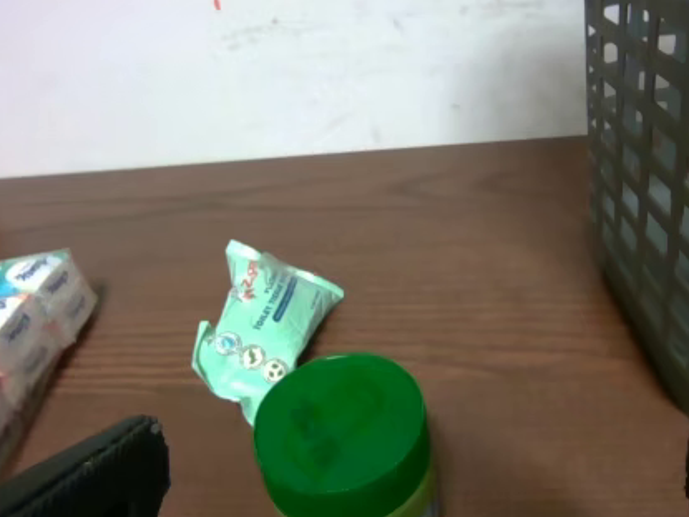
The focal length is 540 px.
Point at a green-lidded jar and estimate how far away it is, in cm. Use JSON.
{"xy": [341, 424], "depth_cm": 20.3}
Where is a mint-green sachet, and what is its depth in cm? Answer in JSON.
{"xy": [281, 300], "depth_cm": 33.8}
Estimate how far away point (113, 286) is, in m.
0.435
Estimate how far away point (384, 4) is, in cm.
53.4
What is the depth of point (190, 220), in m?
0.519
